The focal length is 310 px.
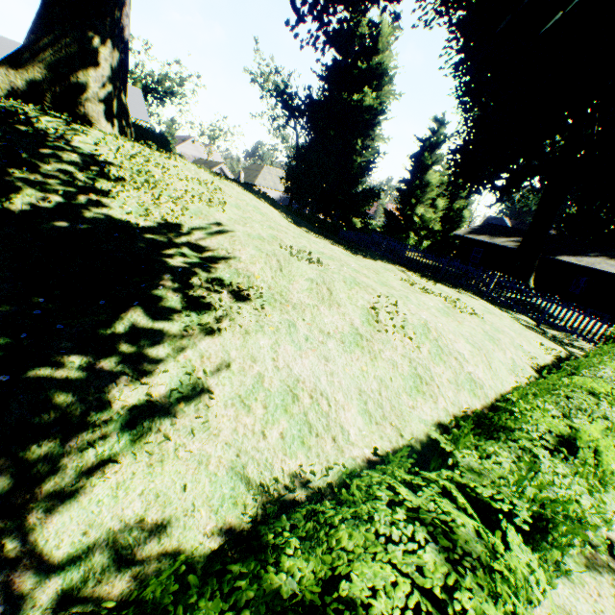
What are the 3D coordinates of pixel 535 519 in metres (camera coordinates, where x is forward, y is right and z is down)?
(2.50, 1.85, 1.72)

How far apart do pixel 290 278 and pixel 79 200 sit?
5.16m

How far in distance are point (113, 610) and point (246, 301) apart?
437 centimetres

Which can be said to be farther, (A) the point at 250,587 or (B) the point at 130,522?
(B) the point at 130,522

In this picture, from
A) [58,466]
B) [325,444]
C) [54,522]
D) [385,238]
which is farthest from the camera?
[385,238]

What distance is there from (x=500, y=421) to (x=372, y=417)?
88.6 inches

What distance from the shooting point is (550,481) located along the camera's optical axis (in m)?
2.22

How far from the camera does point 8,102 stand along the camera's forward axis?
8.99 meters

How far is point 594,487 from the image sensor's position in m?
2.62

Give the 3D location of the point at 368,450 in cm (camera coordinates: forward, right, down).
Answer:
(473, 94, 219)

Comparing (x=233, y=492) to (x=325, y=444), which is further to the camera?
(x=325, y=444)

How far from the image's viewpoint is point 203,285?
19.6 ft

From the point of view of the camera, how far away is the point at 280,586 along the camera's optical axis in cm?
144

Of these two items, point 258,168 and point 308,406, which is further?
point 258,168

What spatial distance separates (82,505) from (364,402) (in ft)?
13.2

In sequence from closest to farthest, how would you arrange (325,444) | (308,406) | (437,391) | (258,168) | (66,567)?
(66,567), (325,444), (308,406), (437,391), (258,168)

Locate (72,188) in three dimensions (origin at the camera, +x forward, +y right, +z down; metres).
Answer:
(7.27, -5.55, -2.81)

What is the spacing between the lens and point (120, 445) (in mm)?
3605

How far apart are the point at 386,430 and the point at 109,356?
4417 mm

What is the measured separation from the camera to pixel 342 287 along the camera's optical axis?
7.50 m

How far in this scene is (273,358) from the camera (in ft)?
17.0

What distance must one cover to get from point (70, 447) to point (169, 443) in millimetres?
1009

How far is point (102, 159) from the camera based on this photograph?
28.5 feet
